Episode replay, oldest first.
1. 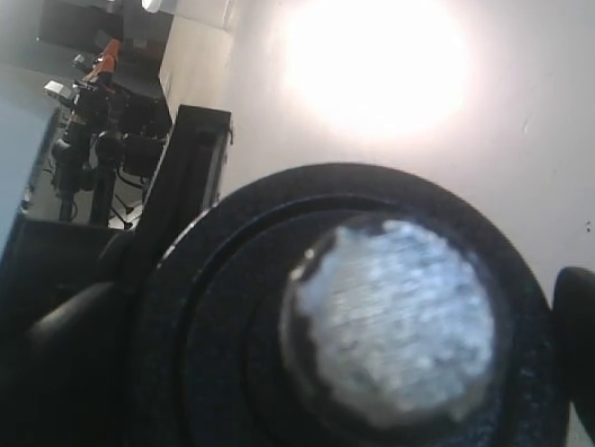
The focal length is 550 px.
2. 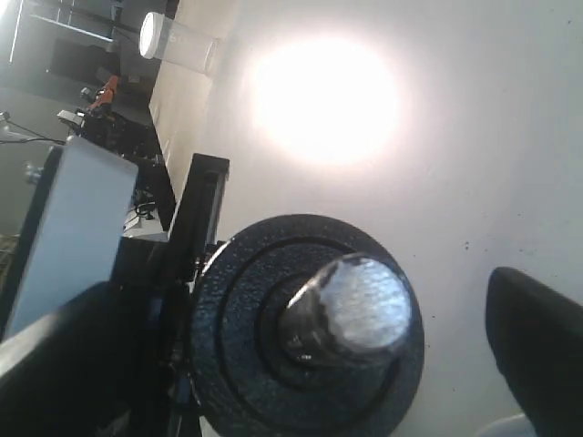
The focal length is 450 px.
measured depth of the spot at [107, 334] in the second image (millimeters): 93
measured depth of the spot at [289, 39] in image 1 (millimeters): 605
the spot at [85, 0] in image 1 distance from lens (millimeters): 3594
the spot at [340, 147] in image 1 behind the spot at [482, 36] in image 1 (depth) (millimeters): 137
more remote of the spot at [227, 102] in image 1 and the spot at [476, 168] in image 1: spot at [227, 102] in image 1
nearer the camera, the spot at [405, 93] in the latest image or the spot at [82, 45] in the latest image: spot at [405, 93] in the latest image
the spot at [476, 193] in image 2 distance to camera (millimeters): 232
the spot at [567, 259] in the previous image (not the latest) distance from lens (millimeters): 204
